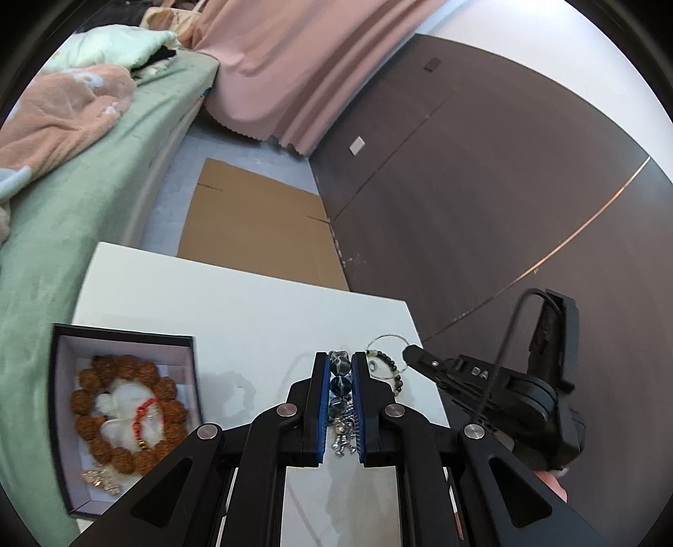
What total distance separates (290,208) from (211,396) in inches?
42.53

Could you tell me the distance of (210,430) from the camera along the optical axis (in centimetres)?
6.1

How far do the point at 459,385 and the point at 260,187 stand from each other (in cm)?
118.0

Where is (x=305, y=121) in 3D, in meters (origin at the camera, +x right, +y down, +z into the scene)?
(-0.191, -0.986, 1.251)

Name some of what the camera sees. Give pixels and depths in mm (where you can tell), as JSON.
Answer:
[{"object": "brown seed-bead bracelet", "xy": [126, 404]}, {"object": "white table", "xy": [236, 303], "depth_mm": 238}, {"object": "open jewelry box", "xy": [122, 341], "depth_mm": 114}, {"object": "blue beaded bracelet", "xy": [340, 381]}]

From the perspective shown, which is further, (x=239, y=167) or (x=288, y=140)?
(x=288, y=140)

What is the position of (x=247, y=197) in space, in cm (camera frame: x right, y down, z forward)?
(-39.0, -40.2, 100.4)

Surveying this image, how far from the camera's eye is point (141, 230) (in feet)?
1.58

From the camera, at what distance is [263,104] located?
1026mm

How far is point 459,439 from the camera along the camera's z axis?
0.06 meters

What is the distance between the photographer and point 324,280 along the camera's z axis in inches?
39.66

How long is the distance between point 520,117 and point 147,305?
38.93 inches

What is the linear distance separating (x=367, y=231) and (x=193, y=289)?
2.884 feet

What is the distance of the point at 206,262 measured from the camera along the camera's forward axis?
2.406 feet

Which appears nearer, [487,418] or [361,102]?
[487,418]

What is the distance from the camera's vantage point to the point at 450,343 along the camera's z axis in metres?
0.68

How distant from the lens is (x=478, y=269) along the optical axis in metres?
0.64
